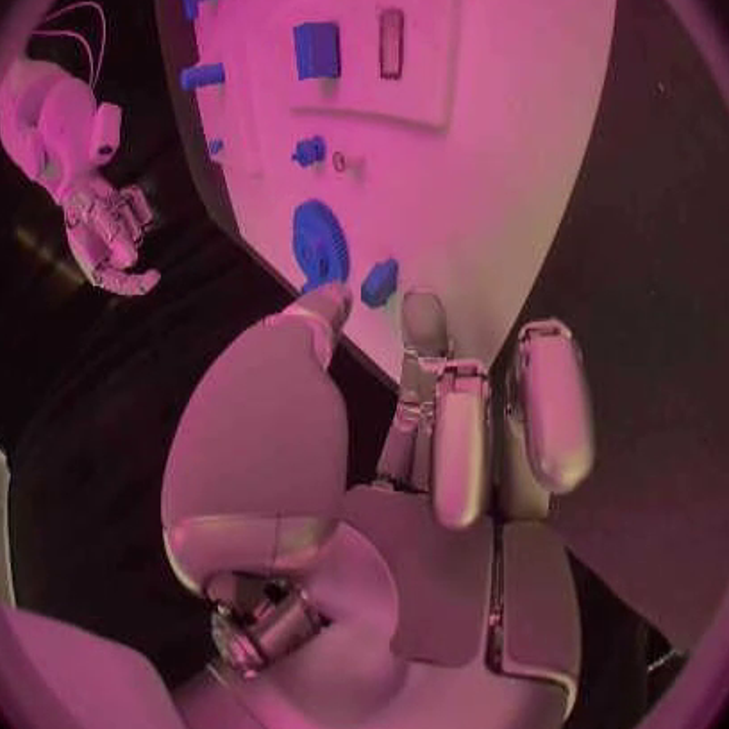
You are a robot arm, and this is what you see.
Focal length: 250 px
### Estimate the extra distance from the camera to the spot at (304, 184) compared with the spot at (342, 142). Use cm.
4.5 centimetres

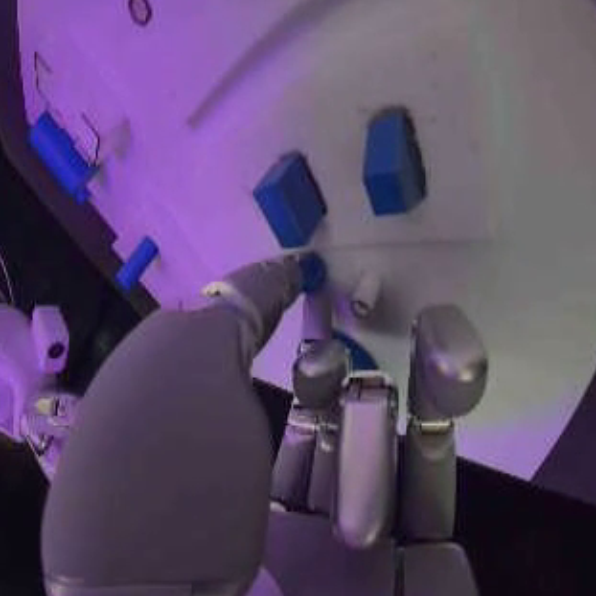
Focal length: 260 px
### Estimate the extra distance from the camera to the spot at (372, 298) compared with the spot at (276, 204). Use cm.
2.6 centimetres

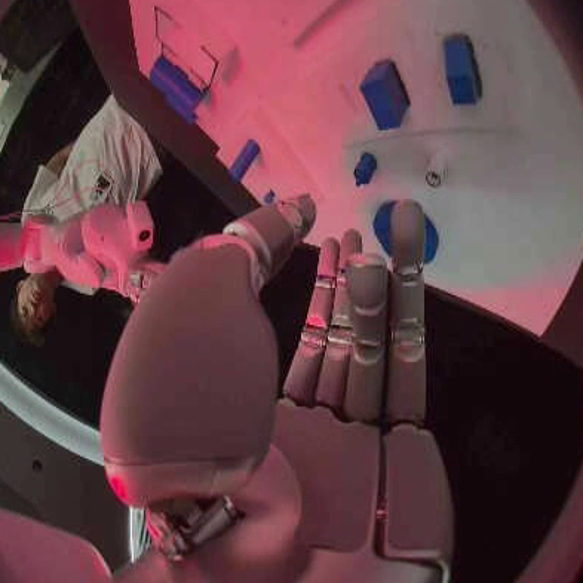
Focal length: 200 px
### Estimate the extra distance from the camera to the spot at (285, 160) compared with the spot at (349, 73). Use cm.
10.4 centimetres

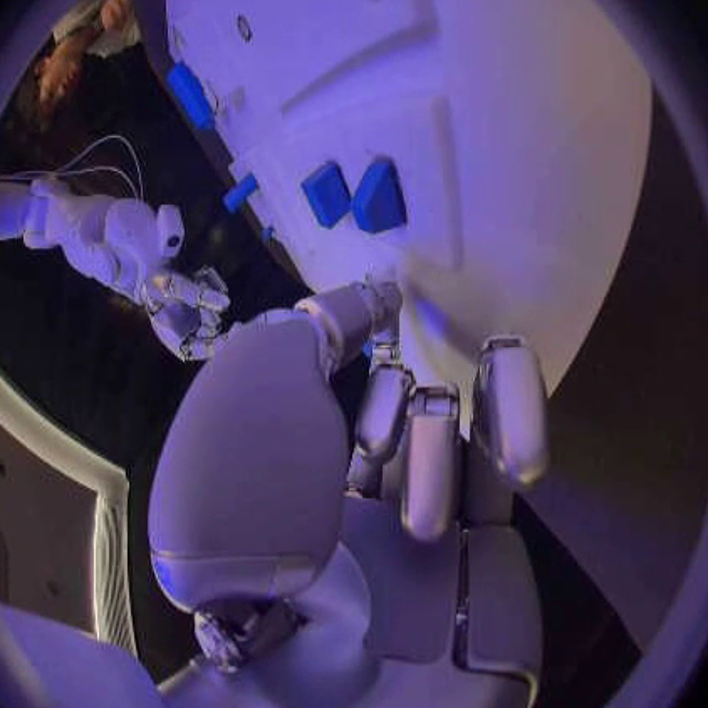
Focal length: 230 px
### Estimate the extra distance from the camera to the spot at (257, 126) compared with the spot at (317, 185). Use cm.
3.9 centimetres

